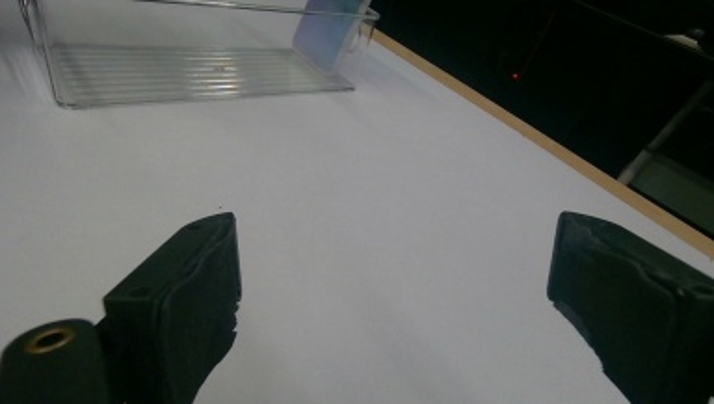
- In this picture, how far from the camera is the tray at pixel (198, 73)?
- Around 13.4 in.
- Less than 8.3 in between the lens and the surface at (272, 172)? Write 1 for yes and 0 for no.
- 0
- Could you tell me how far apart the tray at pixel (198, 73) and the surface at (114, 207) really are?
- I'd say 6.8 in.
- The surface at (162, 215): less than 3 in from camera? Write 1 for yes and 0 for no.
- 0
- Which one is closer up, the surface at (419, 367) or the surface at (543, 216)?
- The surface at (419, 367) is closest.
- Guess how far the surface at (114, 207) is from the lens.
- I'd say 8.2 in.
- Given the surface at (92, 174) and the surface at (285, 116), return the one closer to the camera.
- The surface at (92, 174) is the nearer one.
